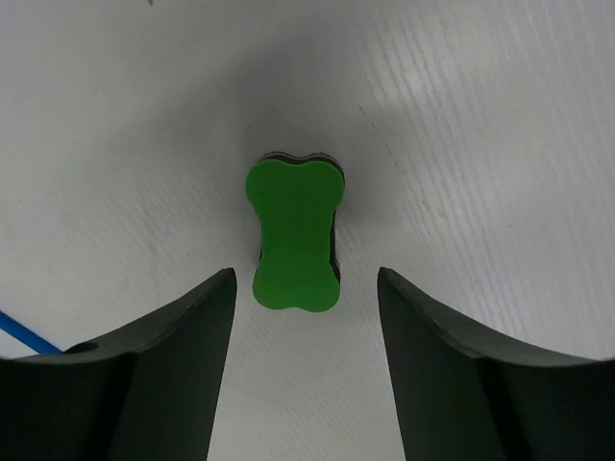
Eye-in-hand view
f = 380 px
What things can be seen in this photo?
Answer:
Green bone-shaped object, blue strip, black gripper fingers, pale surface
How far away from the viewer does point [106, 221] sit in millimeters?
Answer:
Approx. 184 mm.
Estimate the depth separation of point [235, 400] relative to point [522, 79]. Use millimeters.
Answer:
Approx. 85 mm.
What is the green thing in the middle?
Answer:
It is a flat-topped, bone-shaped object with dark sides, but exactly what it is isn't clear.
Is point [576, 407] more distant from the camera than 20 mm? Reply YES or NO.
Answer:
YES.
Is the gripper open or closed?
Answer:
The gripper is open, with a gap between its fingers.
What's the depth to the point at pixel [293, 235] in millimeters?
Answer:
Approx. 164 mm.
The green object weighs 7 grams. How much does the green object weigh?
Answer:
7 grams
